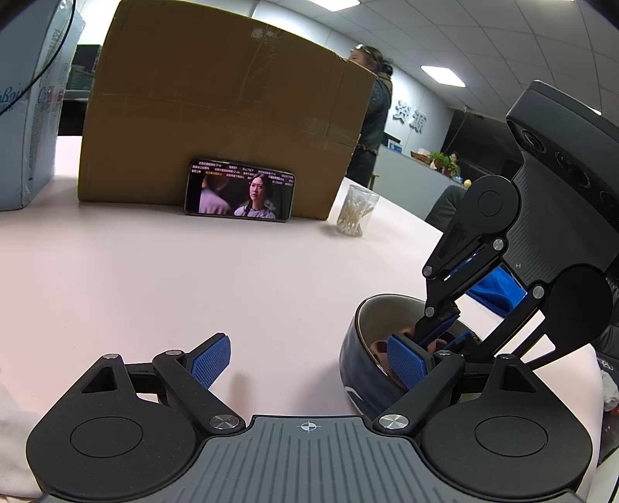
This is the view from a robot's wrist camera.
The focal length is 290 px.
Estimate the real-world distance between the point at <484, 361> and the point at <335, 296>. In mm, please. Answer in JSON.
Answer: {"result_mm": 173}
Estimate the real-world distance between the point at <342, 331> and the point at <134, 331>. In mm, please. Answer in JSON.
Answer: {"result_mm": 161}
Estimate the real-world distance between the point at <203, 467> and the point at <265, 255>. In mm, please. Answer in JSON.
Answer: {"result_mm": 275}
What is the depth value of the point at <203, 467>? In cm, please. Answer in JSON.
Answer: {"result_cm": 4.5}
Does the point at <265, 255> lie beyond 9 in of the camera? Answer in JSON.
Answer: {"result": true}
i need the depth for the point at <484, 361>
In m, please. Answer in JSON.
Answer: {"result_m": 0.125}
